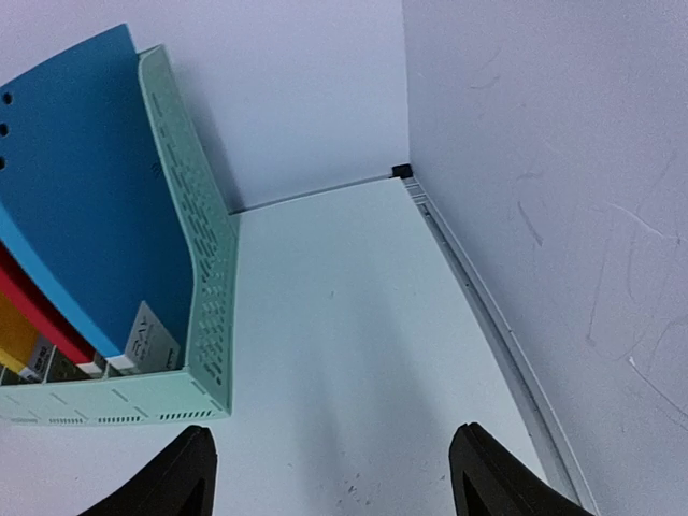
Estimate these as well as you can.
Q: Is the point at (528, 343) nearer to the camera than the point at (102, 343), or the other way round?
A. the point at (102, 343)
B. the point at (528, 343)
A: A.
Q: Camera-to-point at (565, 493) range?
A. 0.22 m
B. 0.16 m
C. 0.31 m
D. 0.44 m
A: A.
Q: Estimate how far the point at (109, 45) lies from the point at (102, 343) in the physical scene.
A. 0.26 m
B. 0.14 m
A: A.
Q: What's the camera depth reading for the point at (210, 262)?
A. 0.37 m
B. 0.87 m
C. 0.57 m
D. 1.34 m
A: A.
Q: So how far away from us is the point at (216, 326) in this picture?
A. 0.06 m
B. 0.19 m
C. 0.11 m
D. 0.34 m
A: D.
